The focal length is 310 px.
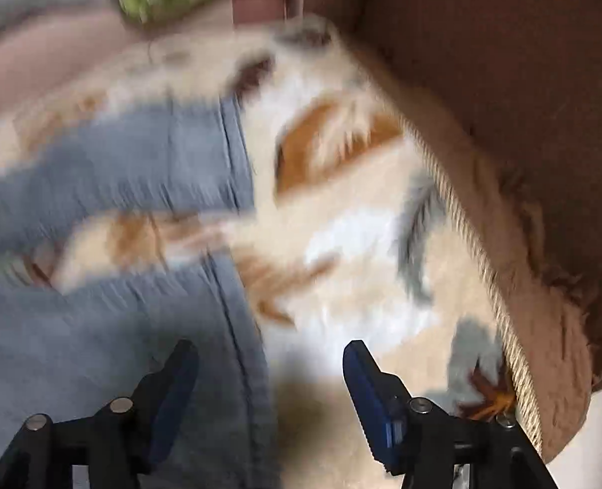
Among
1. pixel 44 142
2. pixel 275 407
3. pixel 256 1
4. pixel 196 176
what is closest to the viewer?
pixel 275 407

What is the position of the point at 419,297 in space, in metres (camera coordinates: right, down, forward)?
(0.079, 0.034, 0.192)

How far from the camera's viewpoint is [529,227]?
0.20m

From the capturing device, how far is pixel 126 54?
0.42 metres

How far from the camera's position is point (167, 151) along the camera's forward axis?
238mm

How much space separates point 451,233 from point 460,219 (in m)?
0.02

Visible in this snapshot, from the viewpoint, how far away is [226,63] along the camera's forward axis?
36.4cm

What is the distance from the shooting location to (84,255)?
0.18 meters

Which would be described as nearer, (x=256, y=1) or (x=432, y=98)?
(x=432, y=98)

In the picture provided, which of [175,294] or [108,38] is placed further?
[108,38]

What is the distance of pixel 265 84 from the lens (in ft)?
1.07

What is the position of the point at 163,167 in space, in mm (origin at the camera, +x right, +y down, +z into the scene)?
(-108, -63, 224)

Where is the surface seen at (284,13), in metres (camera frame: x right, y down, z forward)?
(-0.017, -0.451, 0.478)

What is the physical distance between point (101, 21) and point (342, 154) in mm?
526

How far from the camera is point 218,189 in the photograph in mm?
217

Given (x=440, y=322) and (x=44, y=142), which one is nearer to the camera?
(x=440, y=322)

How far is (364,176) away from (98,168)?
238 mm

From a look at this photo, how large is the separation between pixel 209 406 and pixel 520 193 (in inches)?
11.35

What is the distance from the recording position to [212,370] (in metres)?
0.15

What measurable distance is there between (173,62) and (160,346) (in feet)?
1.36

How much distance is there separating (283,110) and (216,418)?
0.919 ft

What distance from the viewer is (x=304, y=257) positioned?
0.662ft

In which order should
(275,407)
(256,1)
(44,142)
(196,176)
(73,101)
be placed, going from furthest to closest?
(256,1), (73,101), (44,142), (196,176), (275,407)
